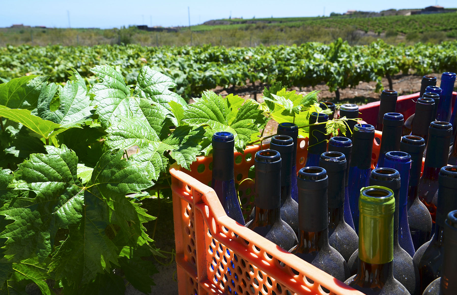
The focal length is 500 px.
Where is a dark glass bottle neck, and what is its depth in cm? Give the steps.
Position in the image: (373, 274)
Endpoints: (354, 277), (392, 272)
Size in the image = sqrt((392 - 354)**2 + (277 - 272)**2) = 38 px
Physical size ~ 3.7 cm
Depth = focal length * physical size / size in the image = 500 * 3.7 / 38 = 48.7 cm
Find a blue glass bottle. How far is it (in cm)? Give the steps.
Position in the image: (413, 201)
Endpoints: (411, 135), (420, 246)
Size in the image = sqrt((420 - 411)**2 + (246 - 135)**2) = 111 px
Physical size ~ 13.5 cm
Depth = focal length * physical size / size in the image = 500 * 13.5 / 111 = 60.8 cm
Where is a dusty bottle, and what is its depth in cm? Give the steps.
Position in the image: (316, 224)
Endpoints: (306, 167), (326, 272)
Size in the image = sqrt((326 - 306)**2 + (272 - 167)**2) = 107 px
Physical size ~ 10.7 cm
Depth = focal length * physical size / size in the image = 500 * 10.7 / 107 = 50.0 cm
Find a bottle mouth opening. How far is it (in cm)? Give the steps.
Position in the image: (312, 173)
Endpoints: (298, 173), (326, 173)
Size in the image = 326 - 298 = 28 px
Physical size ~ 2.7 cm
Depth = focal length * physical size / size in the image = 500 * 2.7 / 28 = 48.2 cm
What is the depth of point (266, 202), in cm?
54.7
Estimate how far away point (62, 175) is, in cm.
58.6
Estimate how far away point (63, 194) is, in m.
0.583
